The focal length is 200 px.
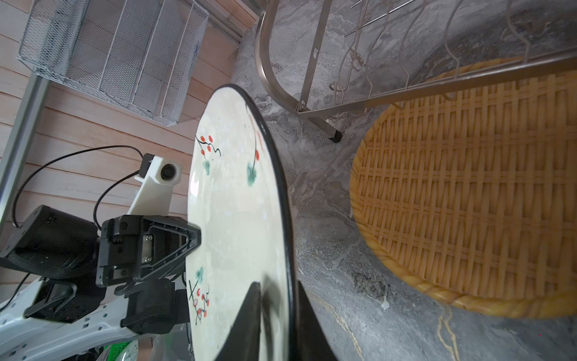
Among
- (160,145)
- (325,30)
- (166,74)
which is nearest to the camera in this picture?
(325,30)

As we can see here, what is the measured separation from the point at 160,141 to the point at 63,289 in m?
0.48

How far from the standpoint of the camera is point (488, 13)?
0.604 ft

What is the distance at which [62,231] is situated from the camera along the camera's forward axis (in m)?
0.23

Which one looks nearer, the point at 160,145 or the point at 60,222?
the point at 60,222

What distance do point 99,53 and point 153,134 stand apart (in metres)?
0.23

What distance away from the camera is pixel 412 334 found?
0.17m

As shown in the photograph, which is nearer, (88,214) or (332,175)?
(332,175)

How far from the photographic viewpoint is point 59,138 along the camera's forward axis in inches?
20.91

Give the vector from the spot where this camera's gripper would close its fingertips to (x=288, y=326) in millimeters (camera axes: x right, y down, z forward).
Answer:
(6, -6, -30)

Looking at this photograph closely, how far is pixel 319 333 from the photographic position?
0.208 feet

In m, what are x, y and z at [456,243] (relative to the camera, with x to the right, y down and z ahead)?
(0.140, 0.048, 0.155)

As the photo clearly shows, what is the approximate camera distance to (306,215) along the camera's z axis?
0.968 ft

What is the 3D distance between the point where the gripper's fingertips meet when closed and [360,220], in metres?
0.14

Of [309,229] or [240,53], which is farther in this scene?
[240,53]

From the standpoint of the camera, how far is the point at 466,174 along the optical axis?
0.528 feet

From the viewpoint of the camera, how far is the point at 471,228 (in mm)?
151

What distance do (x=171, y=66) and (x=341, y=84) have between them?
50.7cm

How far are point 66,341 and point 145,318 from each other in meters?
0.12

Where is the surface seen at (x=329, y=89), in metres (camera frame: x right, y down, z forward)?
(0.088, -0.130, 0.320)

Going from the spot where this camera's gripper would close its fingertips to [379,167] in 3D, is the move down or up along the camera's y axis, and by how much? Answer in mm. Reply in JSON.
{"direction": "up", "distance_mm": 60}

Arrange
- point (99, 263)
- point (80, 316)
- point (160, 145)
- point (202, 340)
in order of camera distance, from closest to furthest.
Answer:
point (202, 340), point (99, 263), point (80, 316), point (160, 145)

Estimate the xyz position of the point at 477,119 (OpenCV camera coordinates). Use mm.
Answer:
(164, -44, 162)

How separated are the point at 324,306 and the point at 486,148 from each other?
21.1cm

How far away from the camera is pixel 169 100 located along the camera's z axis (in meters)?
0.57

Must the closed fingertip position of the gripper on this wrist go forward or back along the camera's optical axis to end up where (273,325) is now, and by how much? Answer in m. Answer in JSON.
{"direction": "back", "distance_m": 0.020}

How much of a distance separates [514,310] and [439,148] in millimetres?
114
